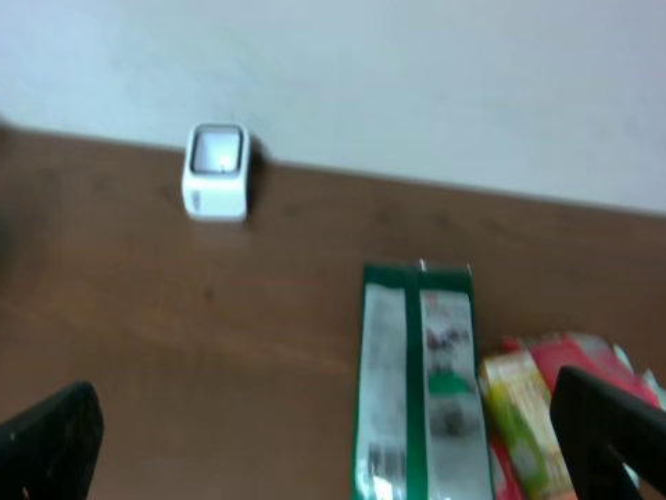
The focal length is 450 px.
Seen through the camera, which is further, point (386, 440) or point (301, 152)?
point (301, 152)

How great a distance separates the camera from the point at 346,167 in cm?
73.6

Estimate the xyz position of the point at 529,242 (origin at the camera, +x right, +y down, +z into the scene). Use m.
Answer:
(0.284, -0.011, 0.663)

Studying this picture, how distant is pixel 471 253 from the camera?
0.642 m

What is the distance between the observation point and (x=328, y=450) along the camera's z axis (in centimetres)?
45.9

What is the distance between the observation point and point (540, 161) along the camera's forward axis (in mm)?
677

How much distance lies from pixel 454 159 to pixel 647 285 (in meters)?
0.314

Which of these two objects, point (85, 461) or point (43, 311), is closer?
point (85, 461)

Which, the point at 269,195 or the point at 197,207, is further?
the point at 269,195

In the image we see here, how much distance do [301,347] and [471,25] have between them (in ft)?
1.435

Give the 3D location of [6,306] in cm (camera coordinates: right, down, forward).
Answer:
(-40.7, 7.0, 54.0)

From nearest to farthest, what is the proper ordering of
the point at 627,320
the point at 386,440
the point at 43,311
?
the point at 386,440 < the point at 43,311 < the point at 627,320

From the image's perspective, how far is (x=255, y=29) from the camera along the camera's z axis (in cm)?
58.5

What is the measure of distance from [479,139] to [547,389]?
1.176 ft

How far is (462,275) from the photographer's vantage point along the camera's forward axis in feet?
1.949

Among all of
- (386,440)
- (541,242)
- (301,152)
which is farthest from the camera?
(301,152)

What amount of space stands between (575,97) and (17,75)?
2.725 ft

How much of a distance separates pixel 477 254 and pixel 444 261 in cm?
5.2

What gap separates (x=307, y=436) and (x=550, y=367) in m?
0.270

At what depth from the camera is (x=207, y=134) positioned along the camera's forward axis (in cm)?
64.3

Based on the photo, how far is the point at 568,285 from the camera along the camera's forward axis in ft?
2.023

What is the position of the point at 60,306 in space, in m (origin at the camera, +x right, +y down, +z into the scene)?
(-0.340, 0.070, 0.545)

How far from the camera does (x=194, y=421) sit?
468mm
